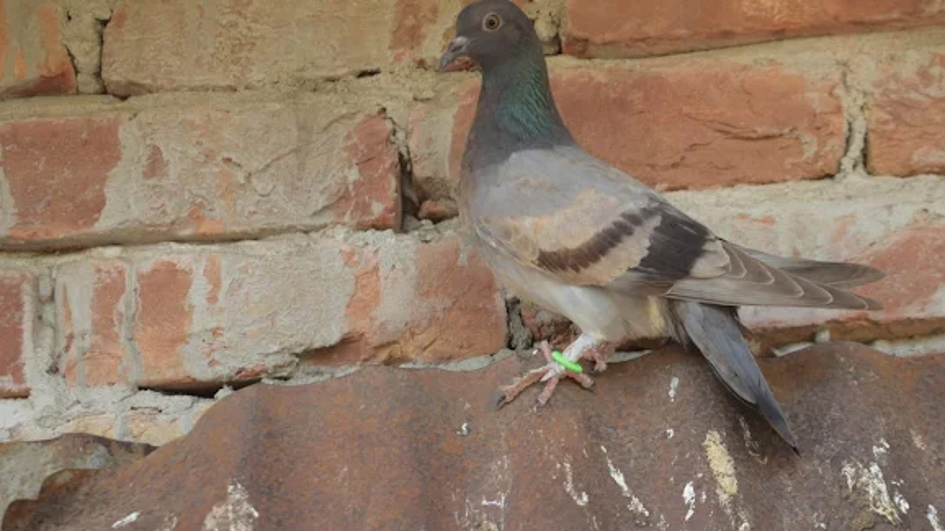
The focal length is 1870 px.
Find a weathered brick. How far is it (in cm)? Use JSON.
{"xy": [273, 307], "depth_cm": 103.7}
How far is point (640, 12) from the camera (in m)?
1.06
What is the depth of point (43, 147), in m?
1.06
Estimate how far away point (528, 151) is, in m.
1.08
